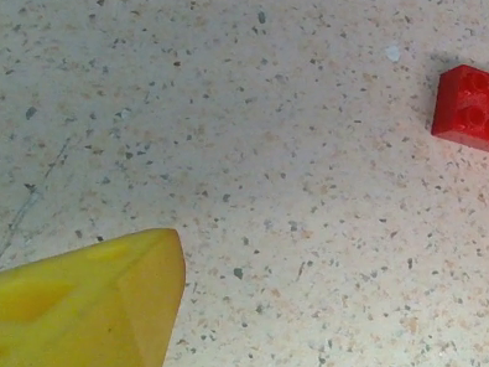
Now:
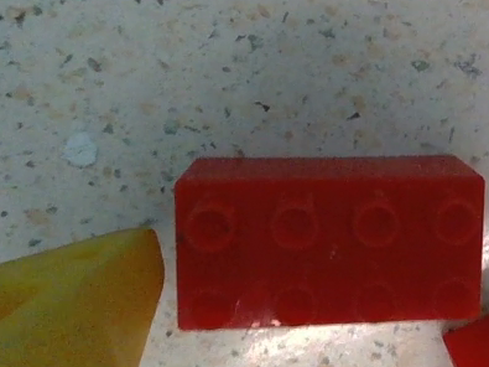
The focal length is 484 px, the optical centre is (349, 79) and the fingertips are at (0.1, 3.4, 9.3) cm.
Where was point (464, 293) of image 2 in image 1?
out of view
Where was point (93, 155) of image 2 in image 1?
[397, 58]
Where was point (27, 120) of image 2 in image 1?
[373, 33]
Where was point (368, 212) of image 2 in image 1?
out of view
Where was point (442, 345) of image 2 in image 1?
out of view
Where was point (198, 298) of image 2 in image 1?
[466, 113]
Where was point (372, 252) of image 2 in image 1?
out of view
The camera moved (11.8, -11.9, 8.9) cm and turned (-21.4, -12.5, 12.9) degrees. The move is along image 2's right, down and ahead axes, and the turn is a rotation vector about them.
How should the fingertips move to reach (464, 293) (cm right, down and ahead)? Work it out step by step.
In image 1: out of view, so can't triangulate
Depth by eye ≈ 10.2 cm
Right of the camera = (x - centre x) × depth / focal length = (464 - 349) × 10.2 / 484 = 2.4 cm
Down from the camera = (y - centre y) × depth / focal length = (293 - 79) × 10.2 / 484 = 4.5 cm
Offset = (right, down, depth) - fingertips = (2.4, 4.5, 10.2) - (0.1, 3.4, 9.3) = (2.3, 1.1, 0.9) cm
Would the fingertips close on that exact spot? maybe
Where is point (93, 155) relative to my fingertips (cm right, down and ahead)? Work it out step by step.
In image 1: (397, 58)
Lens distortion: small
With the camera's turn undone = (397, 58) rotated by (21.4, 12.5, -12.9) degrees = (489, -166)
Parallax in x = 489 - 93 = 396 px
Pixels from centre = 489 - 349 = 140 px
Depth = (focal length × move right - pixels from centre × move ahead) / parallax = (484 × 11.8 - 140 × 8.9) / 396 = (5711.2 - 1246) / 396 = 4465.2 / 396 = 11.3 cm
Right of the camera = (x - centre x) × depth / focal length = (93 - 349) × 11.3 / 484 = -6.0 cm
Down from the camera = (y - centre y) × depth / focal length = (155 - 79) × 11.3 / 484 = 1.8 cm
Offset = (right, down, depth) - fingertips = (-6.0, 1.8, 11.3) - (0.1, 3.4, 9.3) = (-6.1, -1.6, 2.0) cm
Would the fingertips close on that exact spot? no
